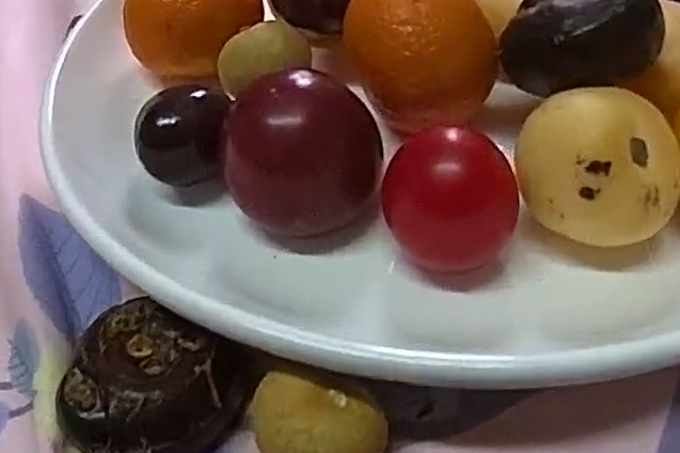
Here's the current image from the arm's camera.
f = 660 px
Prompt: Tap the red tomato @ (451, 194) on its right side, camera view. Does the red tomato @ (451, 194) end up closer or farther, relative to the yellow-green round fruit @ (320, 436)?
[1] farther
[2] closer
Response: 2

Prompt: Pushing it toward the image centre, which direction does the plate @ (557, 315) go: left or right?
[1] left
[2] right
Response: 1

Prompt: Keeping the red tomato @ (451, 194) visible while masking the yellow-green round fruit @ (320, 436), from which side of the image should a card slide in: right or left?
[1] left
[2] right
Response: 1

